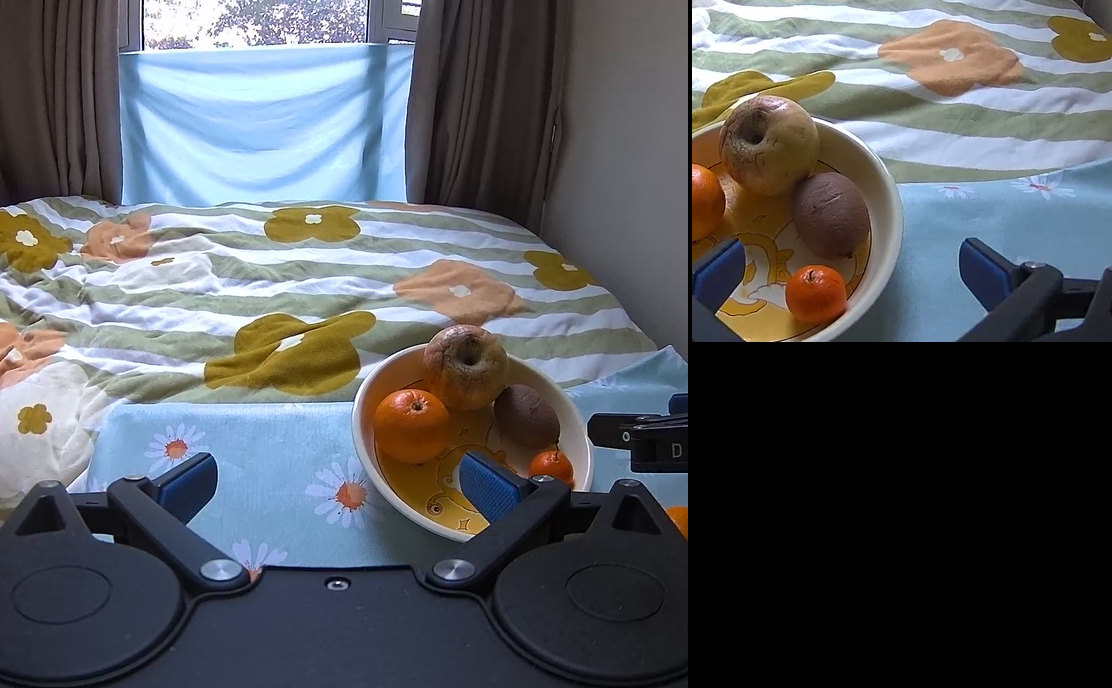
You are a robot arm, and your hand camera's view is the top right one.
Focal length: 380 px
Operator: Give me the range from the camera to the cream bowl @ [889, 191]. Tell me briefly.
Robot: Looking through the camera, the cream bowl @ [889, 191] is about 10.2 inches away.
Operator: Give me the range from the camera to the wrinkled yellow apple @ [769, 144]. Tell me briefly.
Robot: Looking through the camera, the wrinkled yellow apple @ [769, 144] is about 9.5 inches away.
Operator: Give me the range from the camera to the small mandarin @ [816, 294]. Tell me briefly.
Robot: Looking through the camera, the small mandarin @ [816, 294] is about 8.1 inches away.
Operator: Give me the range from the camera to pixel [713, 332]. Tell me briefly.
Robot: Looking through the camera, pixel [713, 332] is about 2.4 inches away.
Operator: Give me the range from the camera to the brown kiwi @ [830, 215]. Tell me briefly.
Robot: Looking through the camera, the brown kiwi @ [830, 215] is about 9.3 inches away.
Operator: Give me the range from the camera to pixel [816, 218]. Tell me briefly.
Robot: Looking through the camera, pixel [816, 218] is about 9.3 inches away.
